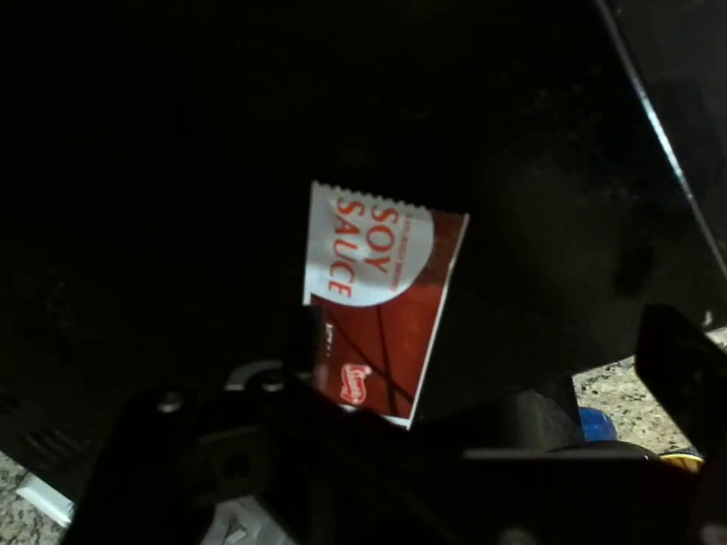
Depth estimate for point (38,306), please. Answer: 0.214 m
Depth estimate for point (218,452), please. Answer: 0.111 m
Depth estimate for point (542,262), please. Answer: 0.164 m
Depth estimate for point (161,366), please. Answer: 0.221 m
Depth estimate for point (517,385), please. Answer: 0.194 m
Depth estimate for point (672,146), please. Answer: 0.139 m
